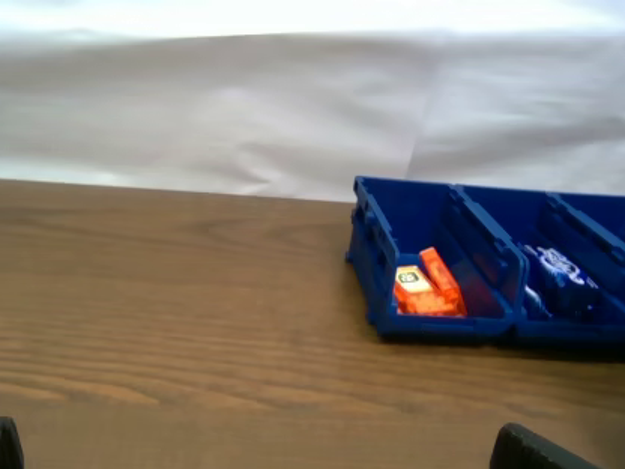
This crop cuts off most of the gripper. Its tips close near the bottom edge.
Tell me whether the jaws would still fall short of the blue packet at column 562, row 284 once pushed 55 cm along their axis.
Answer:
no
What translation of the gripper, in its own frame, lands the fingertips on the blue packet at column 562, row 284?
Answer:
right: 24.3 cm, down: 11.4 cm and forward: 29.9 cm
